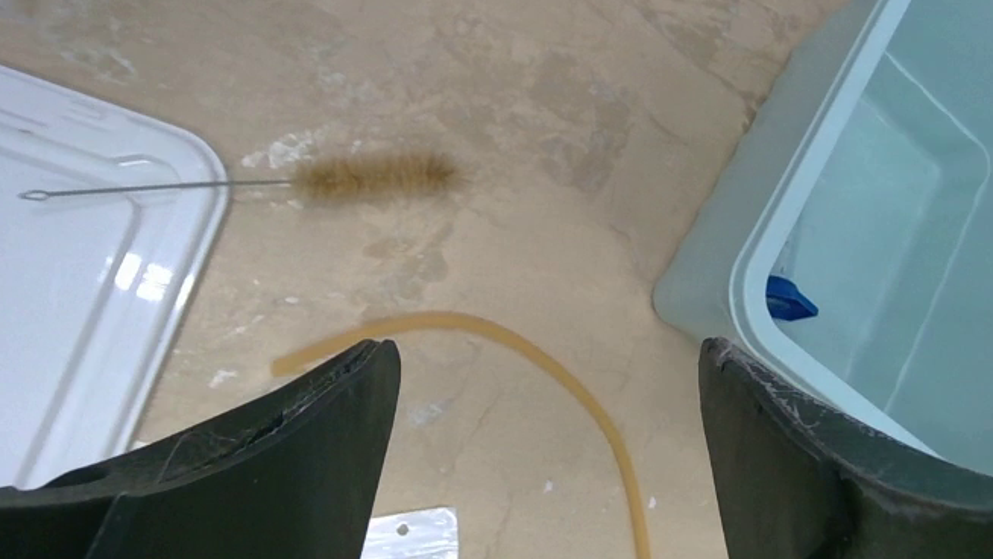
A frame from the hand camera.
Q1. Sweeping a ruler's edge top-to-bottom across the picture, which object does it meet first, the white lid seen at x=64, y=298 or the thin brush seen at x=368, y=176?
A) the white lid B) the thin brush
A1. B) the thin brush

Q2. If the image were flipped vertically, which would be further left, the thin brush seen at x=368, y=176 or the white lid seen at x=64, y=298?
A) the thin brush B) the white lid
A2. B) the white lid

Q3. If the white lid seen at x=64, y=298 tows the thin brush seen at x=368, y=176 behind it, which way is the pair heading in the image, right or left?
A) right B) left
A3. B) left

